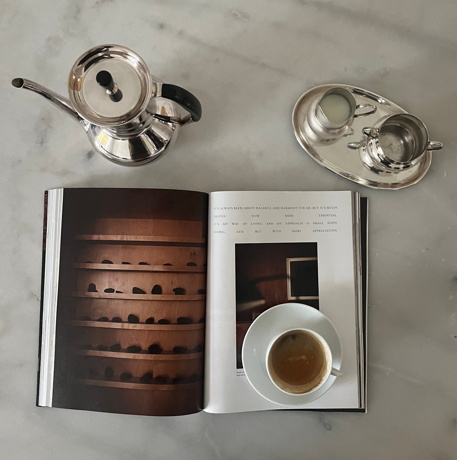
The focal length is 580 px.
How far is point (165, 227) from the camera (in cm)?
80.4
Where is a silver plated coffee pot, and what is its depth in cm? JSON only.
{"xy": [122, 105], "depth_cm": 71.0}
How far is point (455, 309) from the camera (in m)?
0.83
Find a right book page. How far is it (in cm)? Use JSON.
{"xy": [274, 276], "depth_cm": 82.0}
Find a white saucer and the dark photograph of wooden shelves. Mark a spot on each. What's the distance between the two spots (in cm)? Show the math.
White saucer: at (274, 328), depth ≈ 79.8 cm
Dark photograph of wooden shelves: at (132, 300), depth ≈ 80.4 cm
Offset in the image plane ≈ 20.0 cm
Depth offset = 80.4 - 79.8 = 0.6 cm
Distance = √(offset in the image plane² + depth offset²) = √(20.0² + 0.6²) = 20.0 cm
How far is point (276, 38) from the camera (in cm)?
86.1
